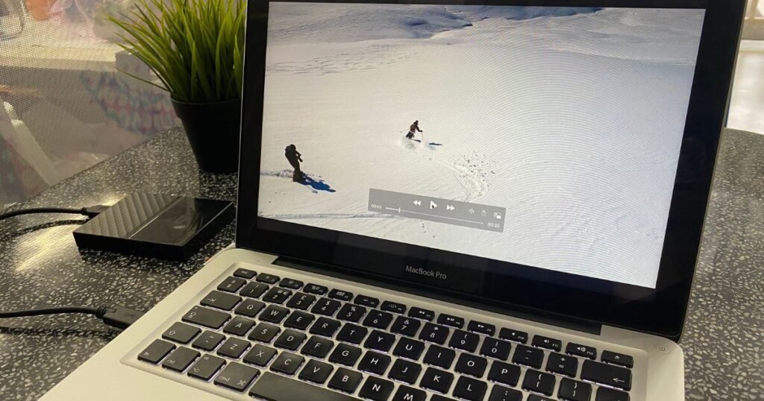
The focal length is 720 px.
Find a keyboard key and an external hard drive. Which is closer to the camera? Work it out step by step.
Keyboard key: at (606, 375), depth ≈ 36.2 cm
External hard drive: at (155, 225), depth ≈ 52.1 cm
Compare the depths: 36.2 < 52.1
Closer to the camera: keyboard key
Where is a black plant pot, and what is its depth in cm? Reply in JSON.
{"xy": [213, 133], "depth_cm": 59.7}
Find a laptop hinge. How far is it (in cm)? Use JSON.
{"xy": [441, 296], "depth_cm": 42.8}
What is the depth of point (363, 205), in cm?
44.1
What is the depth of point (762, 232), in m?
0.53
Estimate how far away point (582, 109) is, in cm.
39.2
